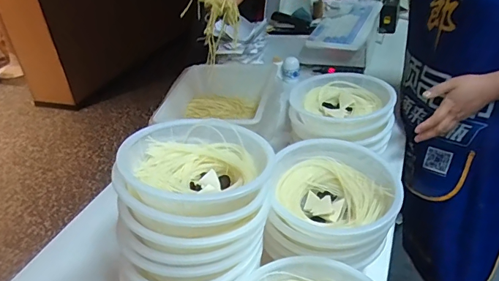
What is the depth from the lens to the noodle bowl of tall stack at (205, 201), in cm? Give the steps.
Opposite edges: (115, 165), (272, 165)
Real size across the line of sight ≈ 20.0 cm
Apparent size = 272 − 115 = 157 px
Focal length ≈ 420 px
Depth = focal length × real size / apparent size = 420 × 20.0 / 157 = 53.5 cm
